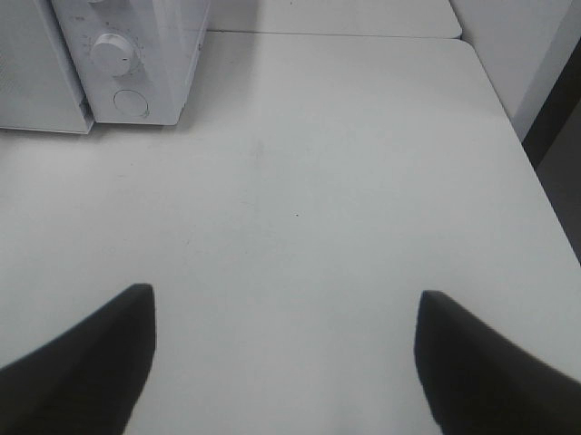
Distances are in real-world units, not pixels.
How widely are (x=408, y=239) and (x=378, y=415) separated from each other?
0.531 feet

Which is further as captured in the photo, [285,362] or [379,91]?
[379,91]

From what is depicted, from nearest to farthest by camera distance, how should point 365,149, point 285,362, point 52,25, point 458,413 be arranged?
point 458,413, point 285,362, point 52,25, point 365,149

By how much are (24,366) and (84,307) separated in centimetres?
32.7

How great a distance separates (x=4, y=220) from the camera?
43.4 centimetres

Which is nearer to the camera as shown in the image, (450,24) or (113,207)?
(113,207)

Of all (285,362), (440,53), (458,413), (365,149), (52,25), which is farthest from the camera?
(440,53)

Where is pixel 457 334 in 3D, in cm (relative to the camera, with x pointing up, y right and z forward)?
(-2.9, 3.6, 9.9)

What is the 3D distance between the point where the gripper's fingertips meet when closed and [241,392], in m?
0.240

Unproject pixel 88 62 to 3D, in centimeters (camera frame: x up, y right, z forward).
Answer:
(13.4, -19.6, 44.4)

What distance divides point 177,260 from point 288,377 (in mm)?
142

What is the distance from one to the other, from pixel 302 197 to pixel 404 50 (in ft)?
1.034

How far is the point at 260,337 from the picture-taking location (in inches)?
14.14

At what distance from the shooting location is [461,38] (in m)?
0.691

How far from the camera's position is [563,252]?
0.421 meters

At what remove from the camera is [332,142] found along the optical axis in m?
0.513

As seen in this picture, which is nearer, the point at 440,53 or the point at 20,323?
the point at 20,323

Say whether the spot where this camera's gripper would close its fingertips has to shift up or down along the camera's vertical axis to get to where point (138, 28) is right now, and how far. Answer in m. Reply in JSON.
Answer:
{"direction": "up", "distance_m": 0.189}

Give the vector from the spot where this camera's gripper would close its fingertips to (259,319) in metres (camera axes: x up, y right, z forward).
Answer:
(-0.065, -0.026, 0.249)

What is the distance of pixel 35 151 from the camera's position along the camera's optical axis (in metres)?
0.492

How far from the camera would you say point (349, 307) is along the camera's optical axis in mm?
377

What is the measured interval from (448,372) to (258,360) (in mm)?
265

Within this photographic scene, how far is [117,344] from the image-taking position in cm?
9.2

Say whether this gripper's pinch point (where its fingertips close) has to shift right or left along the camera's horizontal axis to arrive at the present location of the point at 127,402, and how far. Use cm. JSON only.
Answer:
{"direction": "left", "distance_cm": 3.6}

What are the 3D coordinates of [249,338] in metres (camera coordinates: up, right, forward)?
(-0.109, -0.033, 0.359)

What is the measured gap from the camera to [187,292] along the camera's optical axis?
386 millimetres

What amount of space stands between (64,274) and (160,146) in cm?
17.1
